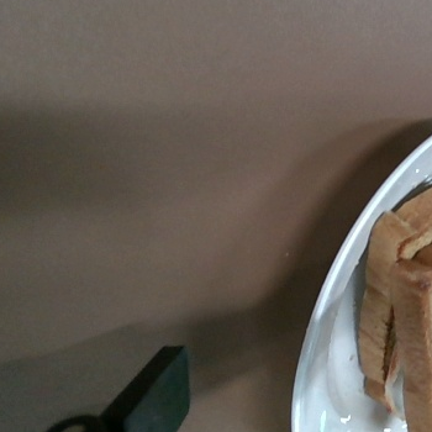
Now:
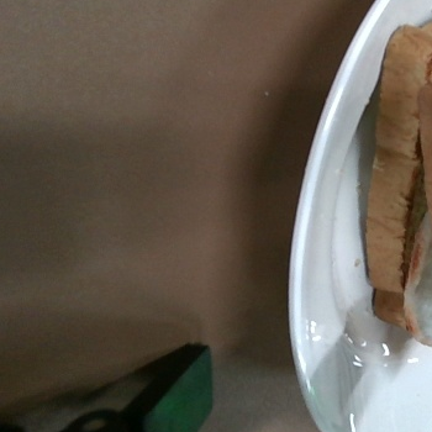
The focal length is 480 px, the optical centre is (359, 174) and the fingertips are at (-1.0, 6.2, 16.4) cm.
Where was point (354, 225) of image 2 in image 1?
[350, 331]
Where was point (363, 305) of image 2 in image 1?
[356, 387]
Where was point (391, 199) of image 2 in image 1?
[376, 322]
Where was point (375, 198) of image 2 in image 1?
[365, 317]
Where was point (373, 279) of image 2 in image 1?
[364, 370]
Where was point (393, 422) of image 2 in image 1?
out of view
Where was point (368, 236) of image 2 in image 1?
[360, 341]
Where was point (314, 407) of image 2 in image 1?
out of view
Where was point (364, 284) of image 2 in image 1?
[357, 372]
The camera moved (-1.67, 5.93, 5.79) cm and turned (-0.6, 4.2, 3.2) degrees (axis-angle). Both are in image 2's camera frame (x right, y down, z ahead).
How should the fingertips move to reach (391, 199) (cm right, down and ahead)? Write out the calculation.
In image 1: (376, 322)
Lens distortion: small
With the camera's turn undone = (376, 322) rotated by (0.6, -4.2, -3.2) degrees = (349, 316)
Shift in y = 316 - 199 = 117 px
Pixels from centre = 316 - 174 = 142 px
Depth = (focal length * move down - pixels from centre * move ahead) / shift = (480 * 5.93 - 142 * 5.79) / 117 = (2846.4 - 822.18) / 117 = 2024.22 / 117 = 17.3 cm
Right of the camera = (x - centre x) * depth / focal length = (391 - 359) * 17.3 / 480 = 1.2 cm
Down from the camera = (y - centre y) * depth / focal length = (199 - 174) * 17.3 / 480 = 0.9 cm
From the fingertips = (right, down, depth) - fingertips = (1.2, 0.9, 17.3) - (-1.0, 6.2, 16.4) = (2.2, -5.3, 0.9) cm
Between the fingers? no
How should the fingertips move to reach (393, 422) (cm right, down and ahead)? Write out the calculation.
In image 1: out of view, so can't triangulate
Depth ~ 21.3 cm
Right of the camera = (x - centre x) * depth / focal length = (393 - 359) * 21.3 / 480 = 1.5 cm
Down from the camera = (y - centre y) * depth / focal length = (422 - 174) * 21.3 / 480 = 11.0 cm
From the fingertips = (right, down, depth) - fingertips = (1.5, 11.0, 21.3) - (-1.0, 6.2, 16.4) = (2.5, 4.8, 4.9) cm
Between the fingers? no
